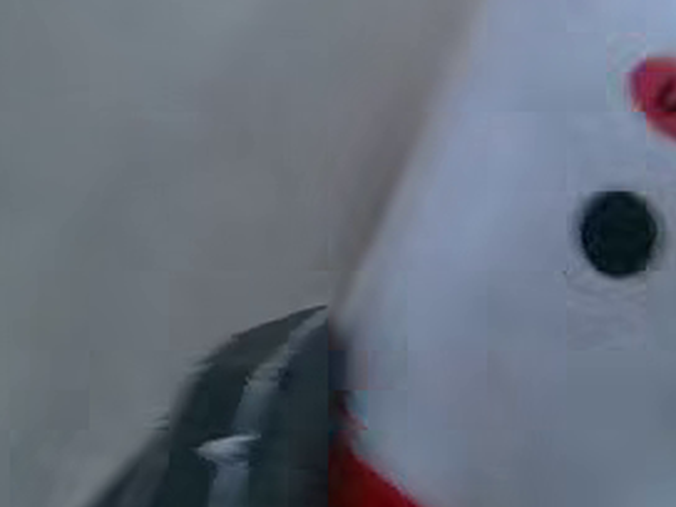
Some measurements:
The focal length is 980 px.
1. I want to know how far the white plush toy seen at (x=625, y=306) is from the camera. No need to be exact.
96 millimetres.
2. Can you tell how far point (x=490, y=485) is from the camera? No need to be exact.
96 millimetres.
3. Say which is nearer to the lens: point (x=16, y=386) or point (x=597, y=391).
Point (x=597, y=391).
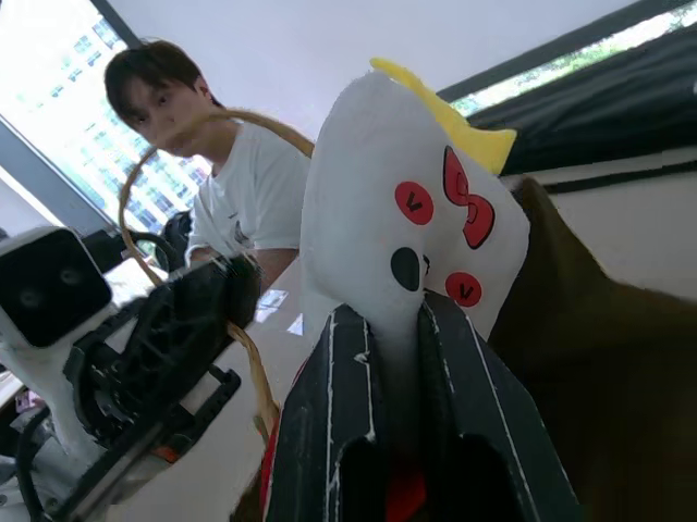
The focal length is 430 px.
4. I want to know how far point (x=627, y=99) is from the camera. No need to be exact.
373 millimetres.
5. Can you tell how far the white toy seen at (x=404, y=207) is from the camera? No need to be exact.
90 millimetres.
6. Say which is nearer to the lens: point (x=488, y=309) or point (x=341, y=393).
Point (x=341, y=393).
